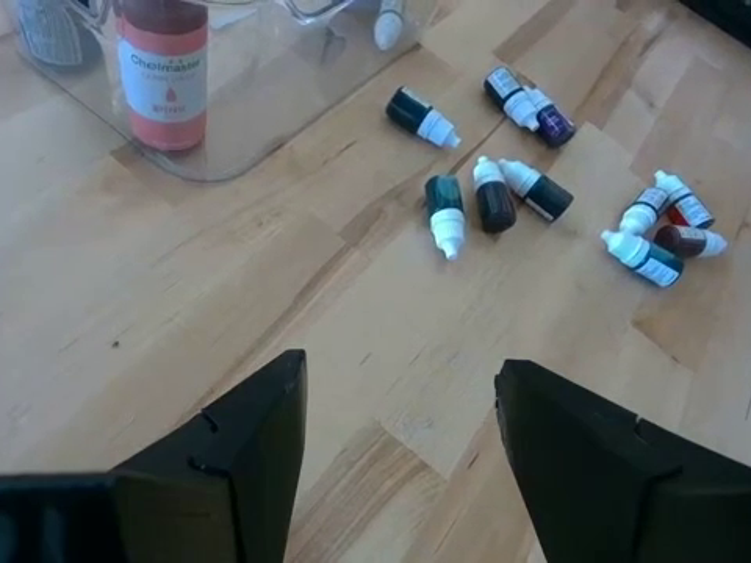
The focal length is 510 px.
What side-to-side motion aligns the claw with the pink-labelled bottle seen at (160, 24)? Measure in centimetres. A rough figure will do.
Left by 9 cm

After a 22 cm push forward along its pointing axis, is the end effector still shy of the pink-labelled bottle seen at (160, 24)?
No

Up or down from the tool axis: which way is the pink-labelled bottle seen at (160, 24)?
Up

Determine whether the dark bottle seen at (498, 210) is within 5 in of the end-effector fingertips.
No

